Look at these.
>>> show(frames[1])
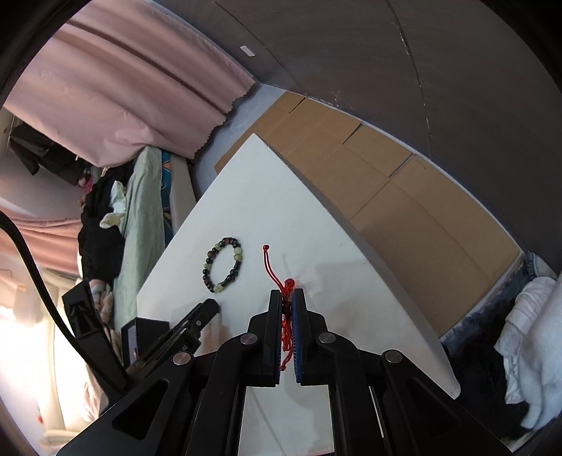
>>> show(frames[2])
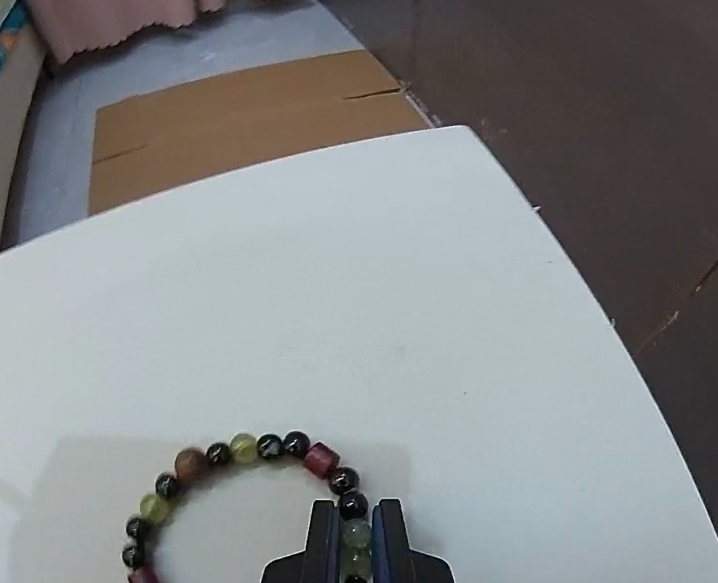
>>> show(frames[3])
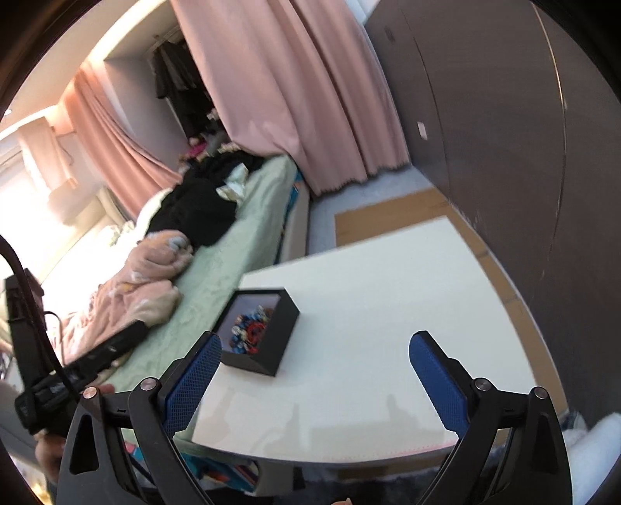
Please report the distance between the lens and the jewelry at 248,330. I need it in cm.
32.6
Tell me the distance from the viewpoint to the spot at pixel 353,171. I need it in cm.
156.4
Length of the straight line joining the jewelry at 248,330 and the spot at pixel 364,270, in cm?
20.4
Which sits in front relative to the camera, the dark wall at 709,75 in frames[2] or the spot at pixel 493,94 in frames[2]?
dark wall at 709,75 in frames[2]
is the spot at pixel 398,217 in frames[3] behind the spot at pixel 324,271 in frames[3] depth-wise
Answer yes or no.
yes
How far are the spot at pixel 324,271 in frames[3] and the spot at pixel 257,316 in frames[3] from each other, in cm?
14.2
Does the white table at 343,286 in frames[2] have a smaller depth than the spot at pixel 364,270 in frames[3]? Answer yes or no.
yes
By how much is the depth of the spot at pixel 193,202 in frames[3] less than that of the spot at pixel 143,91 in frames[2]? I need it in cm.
25.8
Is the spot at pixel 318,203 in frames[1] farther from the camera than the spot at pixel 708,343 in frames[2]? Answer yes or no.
no
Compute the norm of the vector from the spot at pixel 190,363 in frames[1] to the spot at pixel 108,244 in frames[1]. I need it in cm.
82.8
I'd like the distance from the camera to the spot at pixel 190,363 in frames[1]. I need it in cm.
6.3
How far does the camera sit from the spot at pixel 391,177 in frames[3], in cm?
158.6
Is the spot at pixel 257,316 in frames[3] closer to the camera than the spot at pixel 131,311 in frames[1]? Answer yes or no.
yes
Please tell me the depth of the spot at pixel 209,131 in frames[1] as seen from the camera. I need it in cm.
135.2
